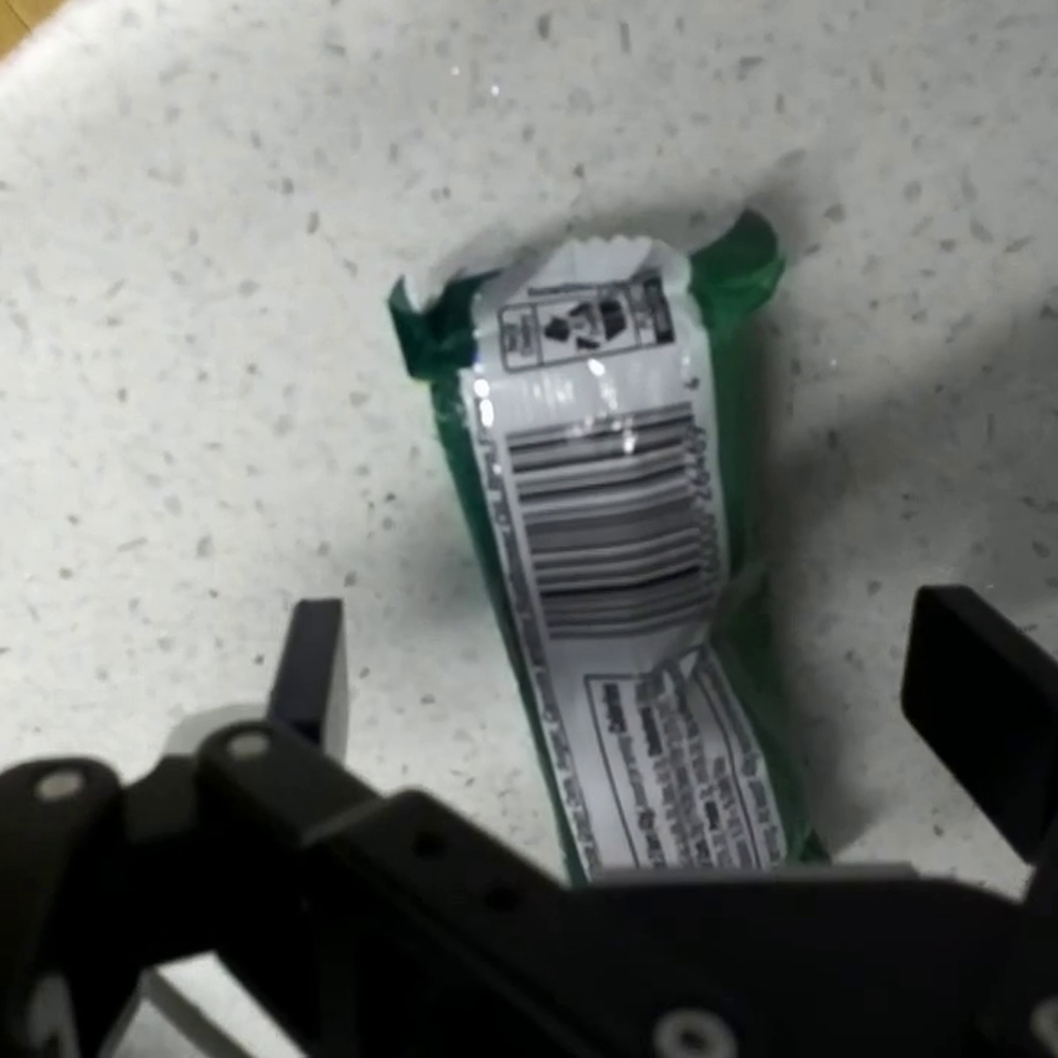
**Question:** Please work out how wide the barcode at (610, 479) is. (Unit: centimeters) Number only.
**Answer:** 2.5

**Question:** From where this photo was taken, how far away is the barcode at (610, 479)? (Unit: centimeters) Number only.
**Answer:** 14.3

